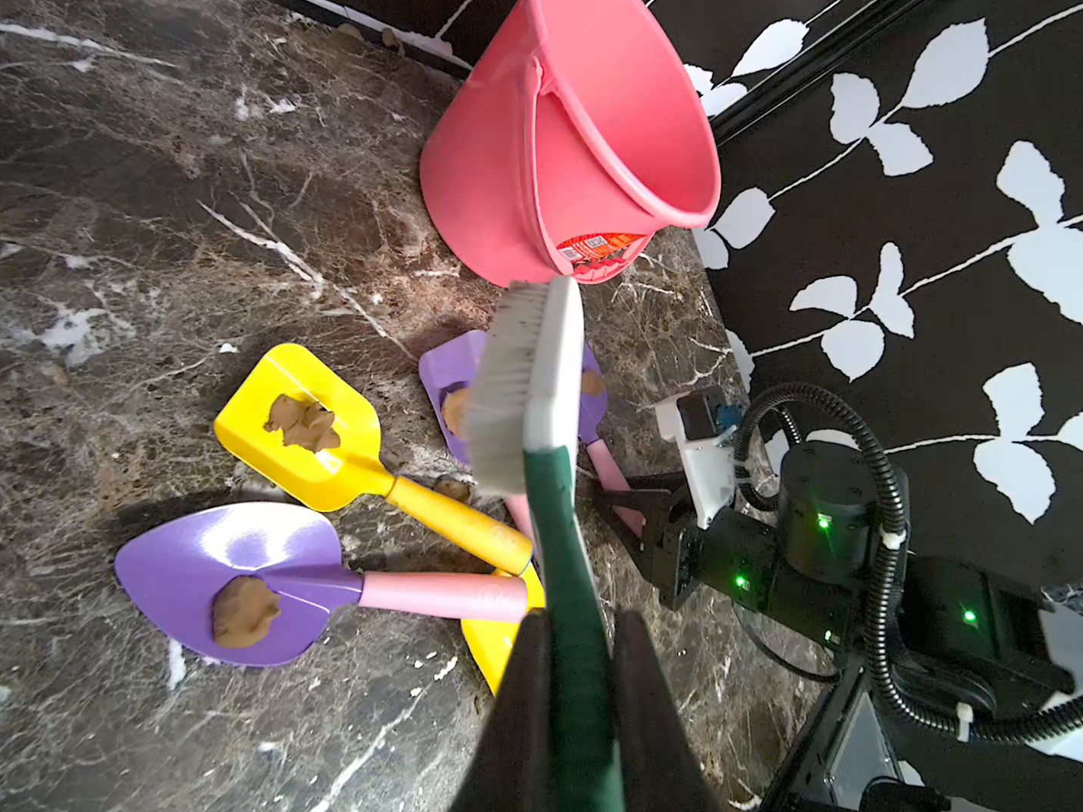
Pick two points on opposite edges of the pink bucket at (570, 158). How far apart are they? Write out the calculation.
Actual span ≈ 24.3 cm
Edge pixels: (423, 194), (676, 53)
Apparent span = √((676 − 423)² + (194 − 53)²) = 290 px
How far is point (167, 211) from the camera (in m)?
0.290
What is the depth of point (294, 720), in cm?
25.8
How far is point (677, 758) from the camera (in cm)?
6.3
